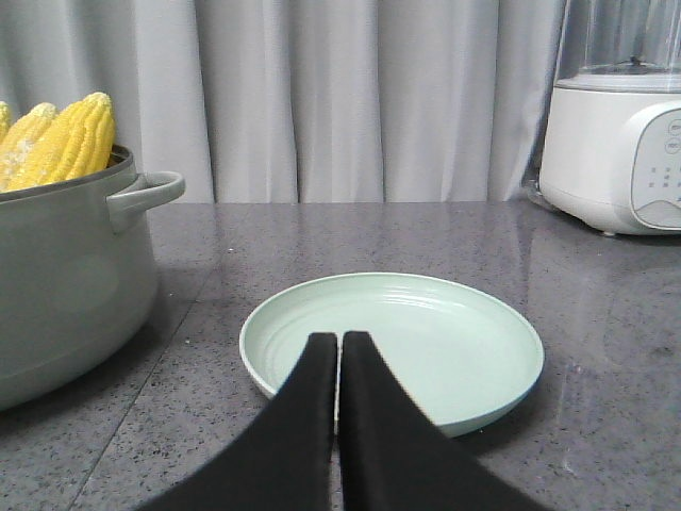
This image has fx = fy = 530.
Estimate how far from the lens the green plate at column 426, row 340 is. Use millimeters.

Approx. 389 mm.

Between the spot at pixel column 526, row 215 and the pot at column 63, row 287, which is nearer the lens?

The pot at column 63, row 287.

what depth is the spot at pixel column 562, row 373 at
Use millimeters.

Approx. 361 mm.

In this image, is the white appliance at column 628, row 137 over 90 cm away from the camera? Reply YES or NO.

NO.

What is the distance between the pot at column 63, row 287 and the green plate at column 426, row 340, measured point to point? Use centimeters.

Approx. 24.1 cm.

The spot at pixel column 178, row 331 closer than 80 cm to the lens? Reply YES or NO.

YES.

